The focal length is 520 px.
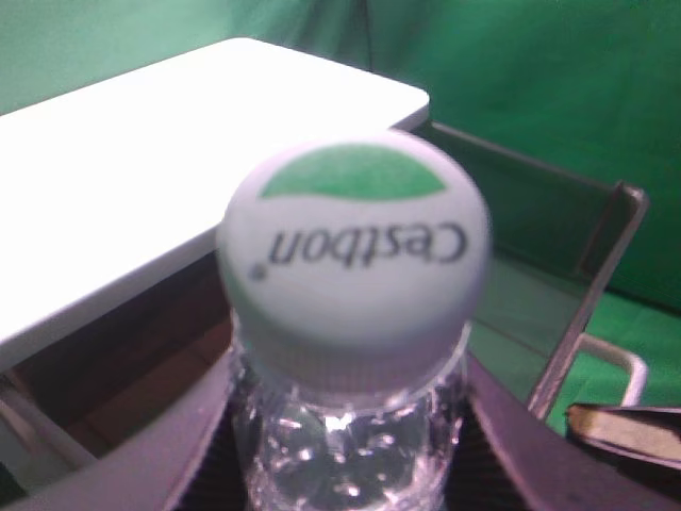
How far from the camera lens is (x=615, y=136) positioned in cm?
57.8

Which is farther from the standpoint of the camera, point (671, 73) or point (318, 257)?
point (671, 73)

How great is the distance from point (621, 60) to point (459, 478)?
57.4 centimetres

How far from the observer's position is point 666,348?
0.578 metres

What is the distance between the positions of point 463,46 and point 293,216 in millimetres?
623

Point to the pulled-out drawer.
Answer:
(591, 294)

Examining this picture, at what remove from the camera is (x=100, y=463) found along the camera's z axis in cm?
7.1

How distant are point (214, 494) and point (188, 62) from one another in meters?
0.566

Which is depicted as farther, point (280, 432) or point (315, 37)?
point (315, 37)

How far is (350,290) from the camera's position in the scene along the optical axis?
0.209 feet

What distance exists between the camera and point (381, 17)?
671 mm

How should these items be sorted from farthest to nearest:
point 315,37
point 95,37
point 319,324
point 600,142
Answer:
1. point 315,37
2. point 600,142
3. point 95,37
4. point 319,324

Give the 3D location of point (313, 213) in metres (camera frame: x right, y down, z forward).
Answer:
(-0.004, -0.003, 0.070)

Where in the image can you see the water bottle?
(346, 454)

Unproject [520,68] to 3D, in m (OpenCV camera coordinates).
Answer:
(0.207, -0.195, 0.606)

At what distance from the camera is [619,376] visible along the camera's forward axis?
0.553 metres

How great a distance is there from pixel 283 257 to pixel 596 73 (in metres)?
0.597

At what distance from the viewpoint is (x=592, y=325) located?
609mm

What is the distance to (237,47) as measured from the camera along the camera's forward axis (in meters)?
0.616
